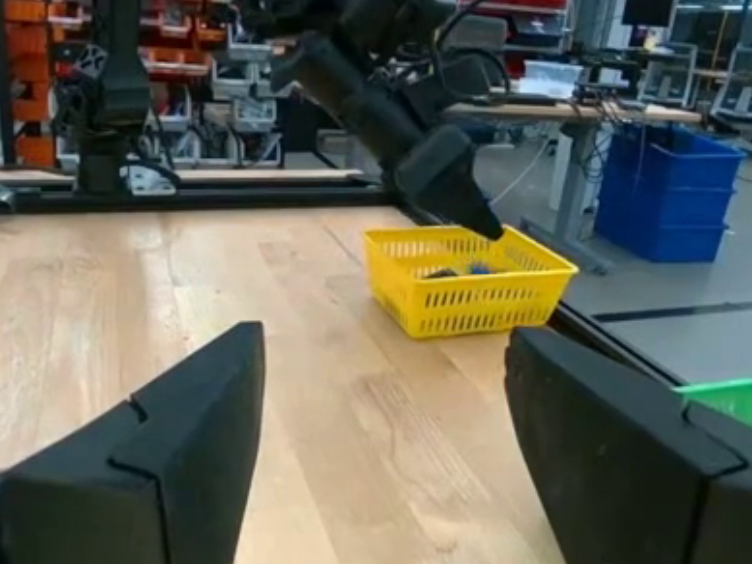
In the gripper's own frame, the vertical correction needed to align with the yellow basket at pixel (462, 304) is 16.0 centimeters down.
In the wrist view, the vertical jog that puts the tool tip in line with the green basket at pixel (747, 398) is 14.8 centimeters down.
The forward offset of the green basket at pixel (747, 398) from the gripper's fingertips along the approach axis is 19.5 centimeters.
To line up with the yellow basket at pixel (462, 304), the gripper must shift right.
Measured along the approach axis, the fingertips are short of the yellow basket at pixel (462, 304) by 33.7 centimeters.
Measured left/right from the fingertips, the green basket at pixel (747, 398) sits 22.6 centimeters right.
